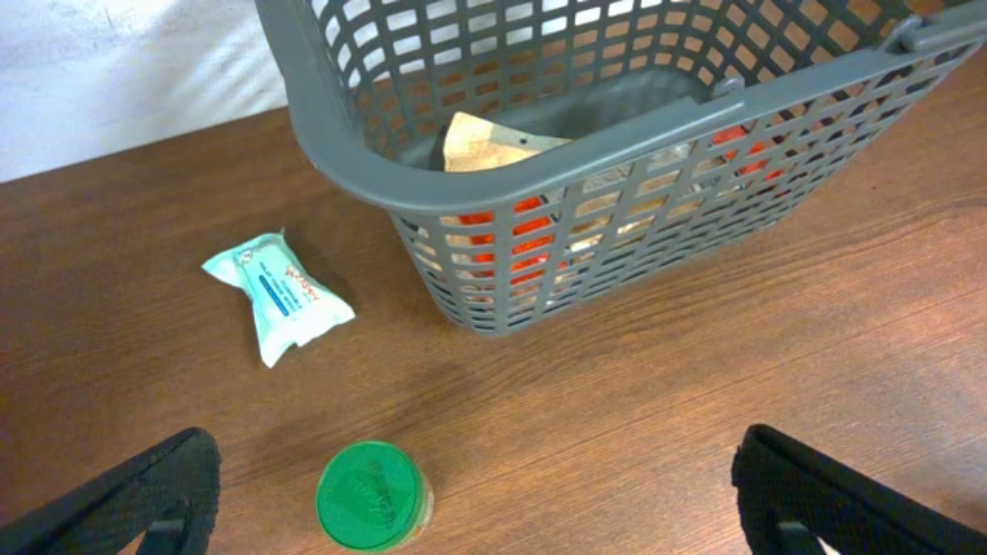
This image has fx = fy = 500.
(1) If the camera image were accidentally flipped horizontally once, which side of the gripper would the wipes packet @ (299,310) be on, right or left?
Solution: Right.
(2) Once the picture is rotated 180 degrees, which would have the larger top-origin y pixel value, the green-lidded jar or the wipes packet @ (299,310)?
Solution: The wipes packet.
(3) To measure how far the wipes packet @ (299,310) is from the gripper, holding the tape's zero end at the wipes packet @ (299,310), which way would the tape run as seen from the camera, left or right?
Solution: Right.
